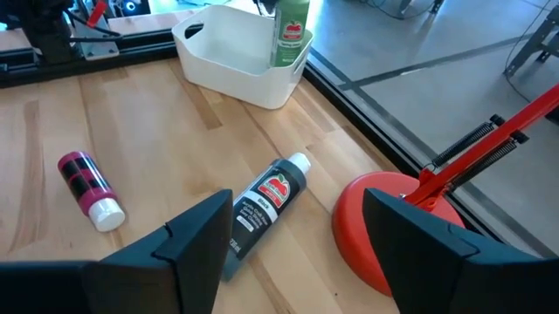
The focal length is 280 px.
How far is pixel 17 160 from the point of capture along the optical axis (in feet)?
1.103

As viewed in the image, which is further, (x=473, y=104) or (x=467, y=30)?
(x=467, y=30)

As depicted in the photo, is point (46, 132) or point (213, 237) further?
point (46, 132)

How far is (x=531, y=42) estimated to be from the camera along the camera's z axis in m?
2.159

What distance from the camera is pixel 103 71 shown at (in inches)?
18.39

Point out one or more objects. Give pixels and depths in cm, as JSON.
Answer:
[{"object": "green bottle", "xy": [290, 31], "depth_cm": 41.9}, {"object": "dark bottle", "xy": [265, 207], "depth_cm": 27.9}, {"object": "magenta bottle", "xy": [87, 188], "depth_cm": 28.5}]

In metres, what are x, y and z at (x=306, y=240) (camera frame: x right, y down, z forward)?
(0.031, 0.094, 0.309)

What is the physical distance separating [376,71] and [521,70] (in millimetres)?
1335

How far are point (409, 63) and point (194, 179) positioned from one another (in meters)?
2.401

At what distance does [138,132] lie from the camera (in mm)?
387

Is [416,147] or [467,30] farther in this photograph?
[467,30]

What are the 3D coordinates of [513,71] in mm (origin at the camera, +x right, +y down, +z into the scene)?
(1928, -683, 2299)

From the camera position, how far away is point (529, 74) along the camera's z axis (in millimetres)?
2328

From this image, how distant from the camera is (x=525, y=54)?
221.5 centimetres

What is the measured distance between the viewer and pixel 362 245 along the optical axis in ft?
0.932

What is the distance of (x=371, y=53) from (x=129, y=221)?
7.963 feet

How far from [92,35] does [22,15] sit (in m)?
0.099

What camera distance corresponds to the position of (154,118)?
16.02 inches
